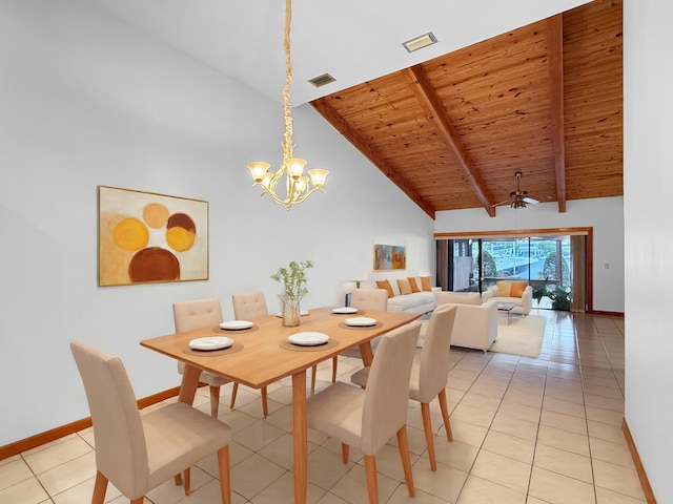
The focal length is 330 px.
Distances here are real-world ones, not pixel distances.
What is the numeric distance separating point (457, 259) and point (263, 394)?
27.2 ft

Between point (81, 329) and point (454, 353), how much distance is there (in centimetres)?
409

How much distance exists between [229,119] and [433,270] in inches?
287

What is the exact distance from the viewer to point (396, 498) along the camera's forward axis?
175 centimetres

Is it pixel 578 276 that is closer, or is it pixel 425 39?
pixel 425 39

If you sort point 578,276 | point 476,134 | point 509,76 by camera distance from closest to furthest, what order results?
point 509,76 → point 476,134 → point 578,276

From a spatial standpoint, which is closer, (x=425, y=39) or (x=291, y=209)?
(x=425, y=39)

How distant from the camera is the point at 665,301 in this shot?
60.1 inches

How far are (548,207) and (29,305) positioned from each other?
9284 mm

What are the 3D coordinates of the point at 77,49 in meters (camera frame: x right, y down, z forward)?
(-1.98, -1.54, 2.54)

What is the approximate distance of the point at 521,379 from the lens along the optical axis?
3475 millimetres

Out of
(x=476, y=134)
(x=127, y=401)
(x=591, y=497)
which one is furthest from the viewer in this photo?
(x=476, y=134)

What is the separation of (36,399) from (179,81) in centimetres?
287

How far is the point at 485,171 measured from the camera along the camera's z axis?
6.75 m

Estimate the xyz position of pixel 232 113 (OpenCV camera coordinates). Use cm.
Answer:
(-115, -153, 369)

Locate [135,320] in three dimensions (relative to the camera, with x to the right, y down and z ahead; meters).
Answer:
(-1.72, 0.59, 2.85)

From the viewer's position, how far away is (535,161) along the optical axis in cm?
607

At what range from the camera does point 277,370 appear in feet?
4.83

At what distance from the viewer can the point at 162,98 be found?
3064 mm

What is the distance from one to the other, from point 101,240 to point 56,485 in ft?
5.32

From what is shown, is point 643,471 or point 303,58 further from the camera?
point 303,58

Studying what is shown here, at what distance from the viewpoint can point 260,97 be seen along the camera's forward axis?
4004mm

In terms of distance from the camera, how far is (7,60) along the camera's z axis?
222 cm
